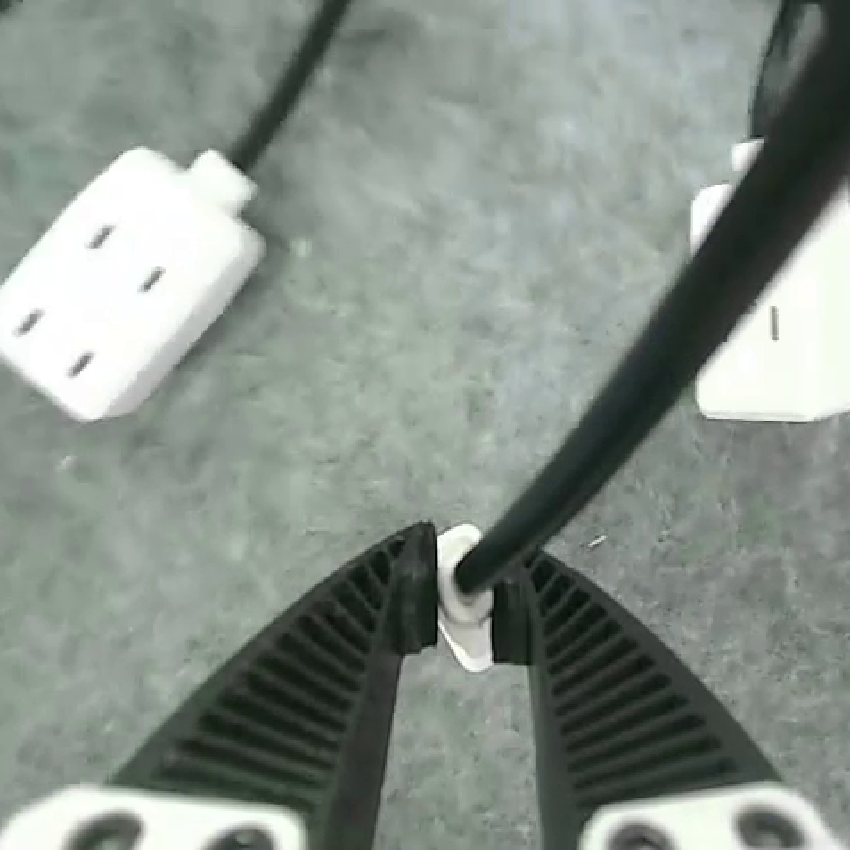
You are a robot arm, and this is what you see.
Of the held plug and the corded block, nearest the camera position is the held plug.
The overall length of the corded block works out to 0.060 m.
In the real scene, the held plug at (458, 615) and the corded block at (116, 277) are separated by 0.097 m, point to point.
